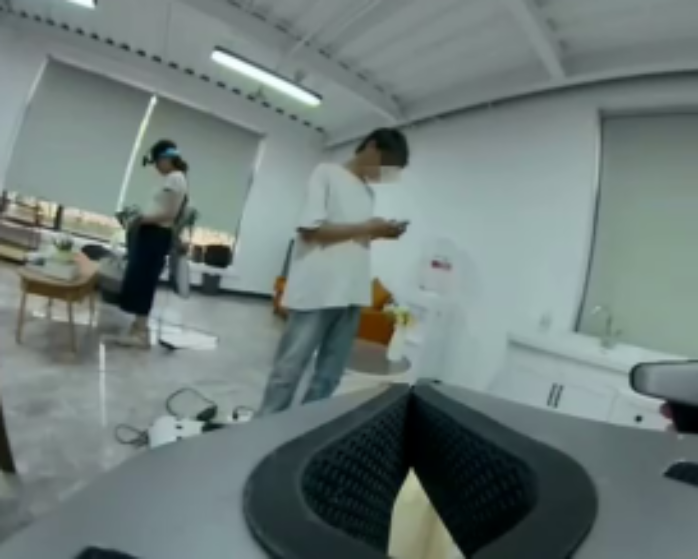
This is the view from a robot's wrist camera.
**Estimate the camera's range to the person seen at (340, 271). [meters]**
1.21 meters.

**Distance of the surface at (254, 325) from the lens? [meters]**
3.25 meters.

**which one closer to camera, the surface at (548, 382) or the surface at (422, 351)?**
The surface at (548, 382).

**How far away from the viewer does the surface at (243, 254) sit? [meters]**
4.23 meters.

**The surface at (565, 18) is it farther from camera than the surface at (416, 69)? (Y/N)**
N.

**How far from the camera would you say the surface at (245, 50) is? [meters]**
2.50 meters.

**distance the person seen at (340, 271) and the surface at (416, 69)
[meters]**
2.27 meters.

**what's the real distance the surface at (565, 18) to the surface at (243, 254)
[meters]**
4.50 meters.

